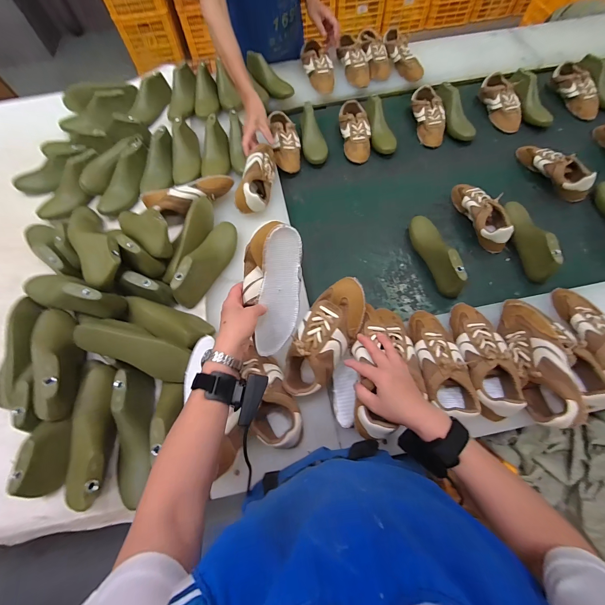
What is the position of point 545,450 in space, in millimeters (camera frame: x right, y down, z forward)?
(501, 304, 596)

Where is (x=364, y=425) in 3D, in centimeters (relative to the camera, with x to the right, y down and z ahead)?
(9.4, 18.6, 43.8)

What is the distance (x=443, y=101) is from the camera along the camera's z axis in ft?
3.131

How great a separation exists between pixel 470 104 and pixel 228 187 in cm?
88.1

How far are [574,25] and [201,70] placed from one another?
4.398 ft

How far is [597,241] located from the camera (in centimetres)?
74.3

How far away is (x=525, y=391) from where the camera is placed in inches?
21.59

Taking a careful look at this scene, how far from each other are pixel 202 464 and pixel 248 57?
121.6cm

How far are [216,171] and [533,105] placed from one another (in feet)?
3.411

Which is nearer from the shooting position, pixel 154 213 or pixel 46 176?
pixel 154 213

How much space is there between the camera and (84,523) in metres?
0.524

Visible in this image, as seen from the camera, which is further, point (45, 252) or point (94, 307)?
point (45, 252)

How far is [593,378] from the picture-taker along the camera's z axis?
1.745 feet

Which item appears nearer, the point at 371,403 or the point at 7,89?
the point at 371,403

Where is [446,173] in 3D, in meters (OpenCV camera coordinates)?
(0.433, -0.388, 0.871)

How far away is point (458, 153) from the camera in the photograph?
0.910m

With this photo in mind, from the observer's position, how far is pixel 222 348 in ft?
1.302

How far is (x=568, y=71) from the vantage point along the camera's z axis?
0.980 meters

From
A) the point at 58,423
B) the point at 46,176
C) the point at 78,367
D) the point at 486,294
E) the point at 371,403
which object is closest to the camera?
the point at 371,403

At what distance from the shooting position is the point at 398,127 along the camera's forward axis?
97.2 centimetres

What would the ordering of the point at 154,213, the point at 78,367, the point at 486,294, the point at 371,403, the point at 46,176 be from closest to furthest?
the point at 371,403 → the point at 78,367 → the point at 154,213 → the point at 486,294 → the point at 46,176

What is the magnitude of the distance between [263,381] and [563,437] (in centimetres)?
66.1

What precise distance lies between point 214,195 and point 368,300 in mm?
484
